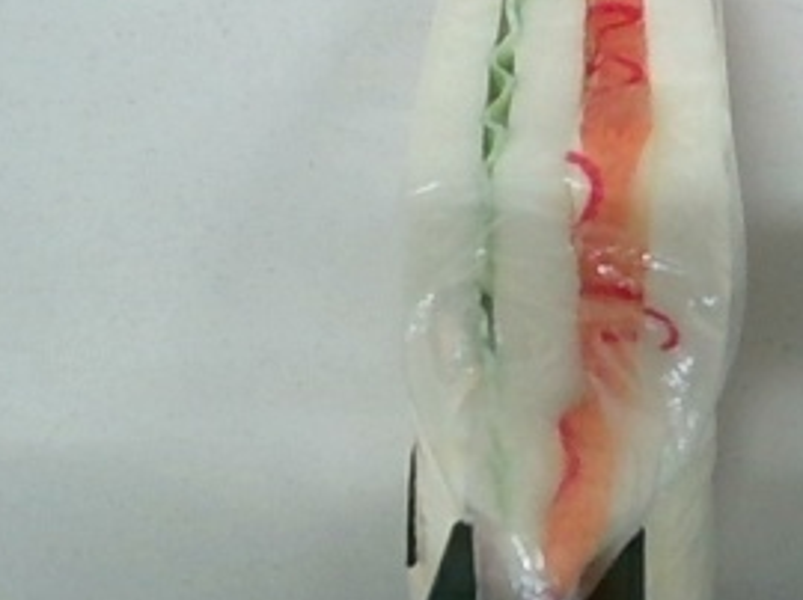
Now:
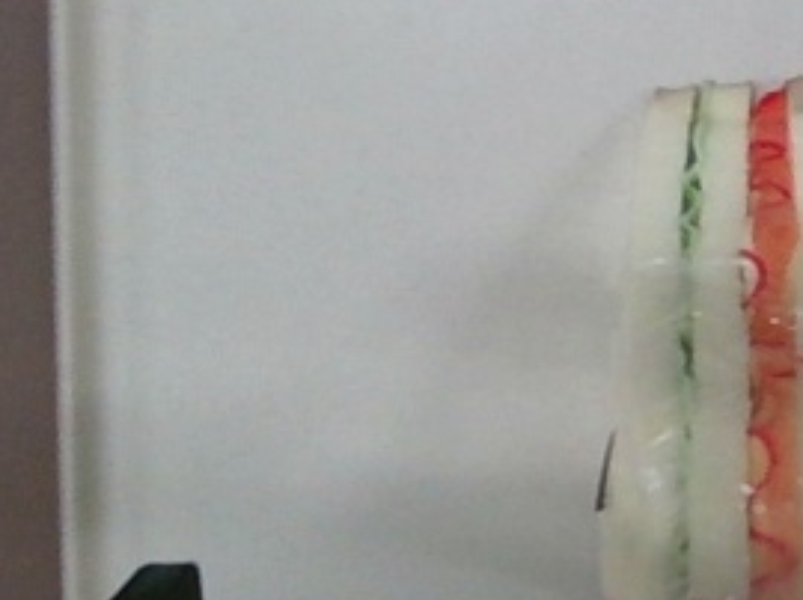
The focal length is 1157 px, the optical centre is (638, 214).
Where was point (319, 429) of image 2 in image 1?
[61, 429]
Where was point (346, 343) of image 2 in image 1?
[86, 314]
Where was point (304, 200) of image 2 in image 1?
[13, 128]
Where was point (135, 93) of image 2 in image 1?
out of view
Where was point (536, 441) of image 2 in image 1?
[345, 428]
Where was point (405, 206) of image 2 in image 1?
[147, 128]
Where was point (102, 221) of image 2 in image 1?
out of view
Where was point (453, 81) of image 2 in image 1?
out of view
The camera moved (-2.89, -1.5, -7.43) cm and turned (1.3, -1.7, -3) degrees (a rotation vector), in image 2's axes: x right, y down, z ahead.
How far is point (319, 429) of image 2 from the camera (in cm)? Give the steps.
Match in image 1: (61, 429)
Lens distortion: small
Corrected for the turn = (61, 429) rotated by (-1.3, 1.7, 3) degrees = (90, 424)
Parallax in x = 90 − 319 = -229 px
Pixels from centre = 90 − 638 = -548 px
Depth = (focal length × move right − pixels from centre × move ahead) / parallax = (1157 × (-2.89) − (-548) × (-7.43)) / (-229) = (-3343.73 − 4071.64) / (-229) = -7415.37 / (-229) = 32.4 cm
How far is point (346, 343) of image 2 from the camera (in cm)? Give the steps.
Match in image 1: (86, 314)
Lens distortion: small
Corrected for the turn = (86, 314) rotated by (-1.3, 1.7, 3) degrees = (121, 311)
Parallax in x = 121 − 346 = -225 px
Pixels from centre = 121 − 638 = -517 px
Depth = (focal length × move right − pixels from centre × move ahead) / parallax = (1157 × (-2.89) − (-517) × (-7.43)) / (-225) = (-3343.73 − 3841.31) / (-225) = -7185.04 / (-225) = 31.9 cm
